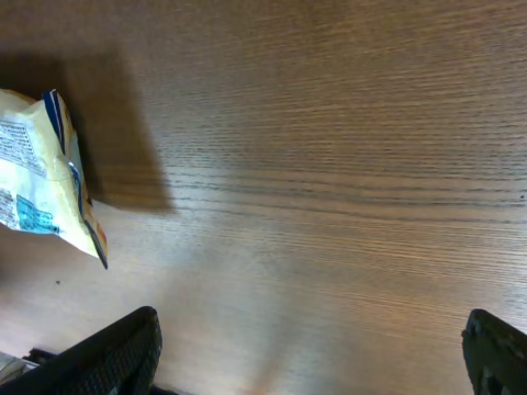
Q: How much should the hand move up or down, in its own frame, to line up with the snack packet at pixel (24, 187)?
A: Go 3.2 cm down.
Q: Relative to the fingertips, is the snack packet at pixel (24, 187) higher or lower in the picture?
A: In the picture, the snack packet at pixel (24, 187) appears higher than the fingertips.
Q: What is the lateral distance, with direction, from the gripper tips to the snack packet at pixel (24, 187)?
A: It comes to 21.6 cm to the left.
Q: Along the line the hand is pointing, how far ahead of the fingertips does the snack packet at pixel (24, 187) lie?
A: 17.0 cm forward.
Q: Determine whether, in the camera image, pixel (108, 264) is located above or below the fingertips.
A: Pixel (108, 264) appears above the fingertips in the camera image.
